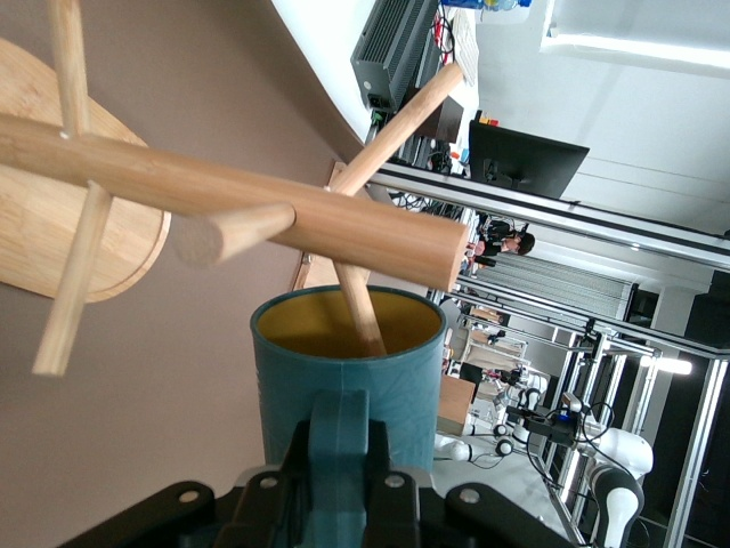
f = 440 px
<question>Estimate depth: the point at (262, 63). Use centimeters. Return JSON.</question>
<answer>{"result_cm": 48.1}</answer>
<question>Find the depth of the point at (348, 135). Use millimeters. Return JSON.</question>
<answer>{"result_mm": 746}</answer>
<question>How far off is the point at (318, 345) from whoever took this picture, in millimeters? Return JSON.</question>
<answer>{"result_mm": 203}</answer>
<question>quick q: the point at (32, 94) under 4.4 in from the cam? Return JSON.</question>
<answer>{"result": false}</answer>
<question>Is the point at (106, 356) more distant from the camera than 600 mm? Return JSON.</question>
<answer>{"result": false}</answer>
